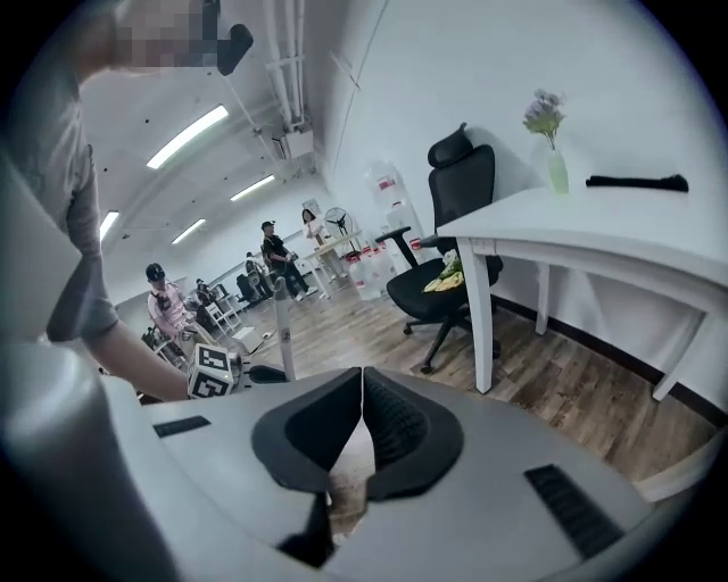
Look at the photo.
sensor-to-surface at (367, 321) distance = 1.7 metres.
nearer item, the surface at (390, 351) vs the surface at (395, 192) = The surface at (390, 351).
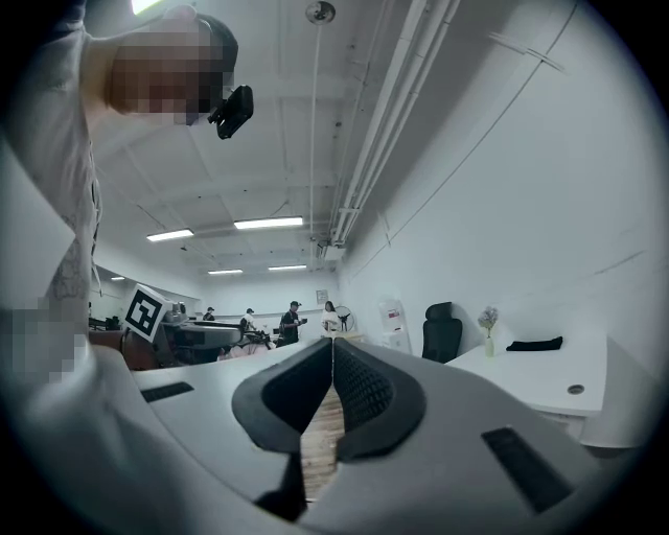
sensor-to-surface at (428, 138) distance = 1.3 metres.
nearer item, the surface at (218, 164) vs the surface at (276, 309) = The surface at (218, 164).
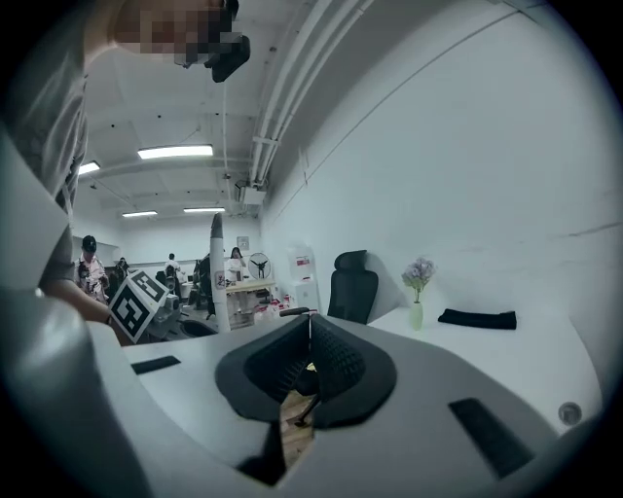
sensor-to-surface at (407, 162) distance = 0.7 metres.
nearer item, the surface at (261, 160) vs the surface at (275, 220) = The surface at (261, 160).
